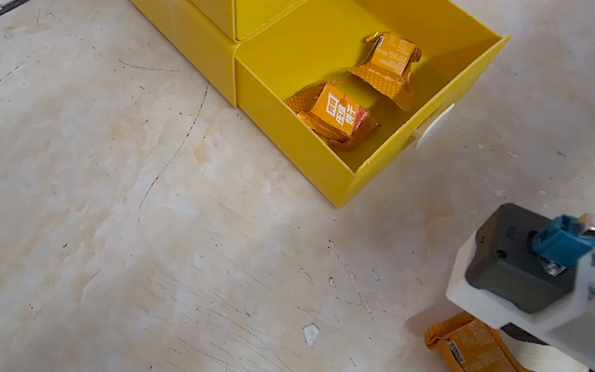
Which of the spot at pixel (436,149) or the bottom drawer @ (280,123) is the shorter distance from the camera?
bottom drawer @ (280,123)
How much distance separates the camera from the spot at pixel (69,306)? (in cm)
27
Roughly how far is the bottom drawer @ (280,123) from the spot at pixel (362,268) in the actual scene? (in cm)
12
Compute the depth of the spot at pixel (362,268) in camera coordinates. (in cm)
31
Not the pixel distance, the real one: how far is the spot at pixel (69,306) from the spot at pixel (382,337)? (in cm)
23
What depth does the camera see the spot at pixel (314,291) at? (in cm)
30
Find the depth of the spot at pixel (382,337). (in cm)
29
